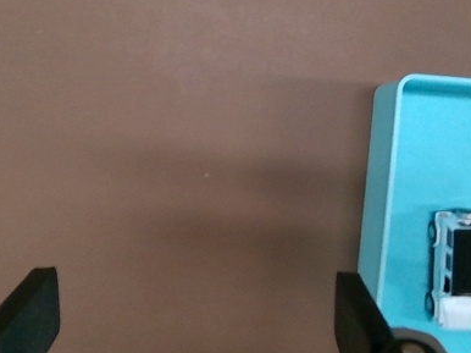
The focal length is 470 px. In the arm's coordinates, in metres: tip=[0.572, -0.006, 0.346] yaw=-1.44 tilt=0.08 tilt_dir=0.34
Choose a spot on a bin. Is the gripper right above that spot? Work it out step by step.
Bin: pixel (383, 185)
Spot straight below the gripper: (225, 155)
Error right in the image ≈ 0.148 m
Error up in the image ≈ -0.018 m
Image right, in the arm's axes = (cos(yaw), sin(yaw)) = (cos(-1.44), sin(-1.44)) = (0.130, -0.991)
Image up, in the arm's axes = (-sin(yaw), cos(yaw)) = (0.991, 0.130)
Move = error right × image right + error up × image up = 0.148 × (0.130, -0.991) + (-0.018) × (0.991, 0.130) = (0.001, -0.149) m
New position = tip + move = (0.572, -0.006) + (0.001, -0.149) = (0.573, -0.155) m
Distance to move = √(0.001² + (-0.149)²) = 0.149 m
Lined up (within 0.02 m)? 0.149 ≥ 0.02, so no
